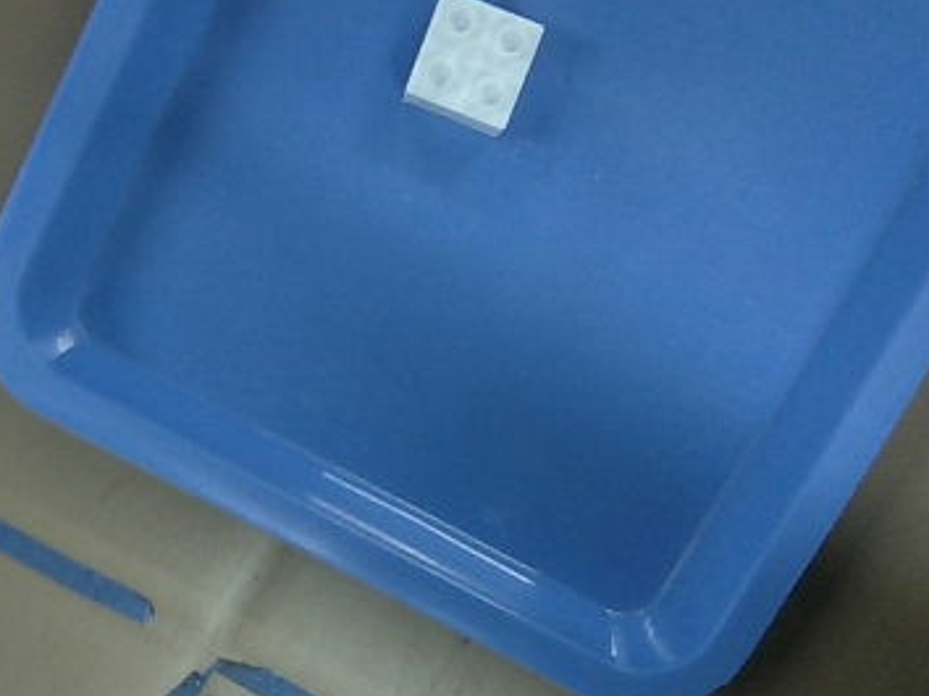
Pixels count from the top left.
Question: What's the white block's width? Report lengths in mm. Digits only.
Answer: 30

